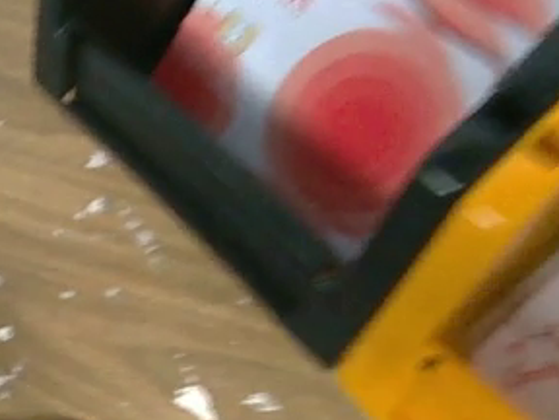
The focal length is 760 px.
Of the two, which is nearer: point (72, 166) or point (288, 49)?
point (288, 49)

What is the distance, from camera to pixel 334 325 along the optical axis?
174 mm

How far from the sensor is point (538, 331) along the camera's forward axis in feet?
0.628

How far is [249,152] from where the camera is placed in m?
0.222

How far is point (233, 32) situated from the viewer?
0.739 feet

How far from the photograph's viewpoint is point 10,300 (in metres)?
0.234

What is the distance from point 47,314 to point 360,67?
4.65 inches

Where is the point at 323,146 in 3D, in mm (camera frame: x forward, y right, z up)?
(215, 11, 17)

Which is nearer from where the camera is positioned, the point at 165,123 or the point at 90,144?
the point at 165,123

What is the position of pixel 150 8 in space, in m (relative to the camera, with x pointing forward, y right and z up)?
(0.225, -0.038, 0.058)

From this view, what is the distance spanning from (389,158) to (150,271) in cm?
7.7

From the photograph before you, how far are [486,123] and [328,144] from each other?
0.075 metres

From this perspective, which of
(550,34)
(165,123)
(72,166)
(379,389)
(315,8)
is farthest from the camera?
(72,166)

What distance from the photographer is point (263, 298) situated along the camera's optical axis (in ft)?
0.621

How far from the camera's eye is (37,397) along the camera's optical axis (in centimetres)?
22.4

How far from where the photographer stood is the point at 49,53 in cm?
20.5

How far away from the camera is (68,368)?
0.225 metres

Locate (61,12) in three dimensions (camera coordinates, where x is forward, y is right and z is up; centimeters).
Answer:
(19.7, -5.7, 5.1)

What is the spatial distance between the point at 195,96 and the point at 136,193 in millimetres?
35

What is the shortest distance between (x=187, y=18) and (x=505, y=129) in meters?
0.120

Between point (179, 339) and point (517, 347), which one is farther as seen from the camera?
point (179, 339)

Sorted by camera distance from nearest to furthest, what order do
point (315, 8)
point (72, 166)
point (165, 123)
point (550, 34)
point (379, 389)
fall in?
point (550, 34) → point (379, 389) → point (165, 123) → point (315, 8) → point (72, 166)

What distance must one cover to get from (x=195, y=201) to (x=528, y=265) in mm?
83
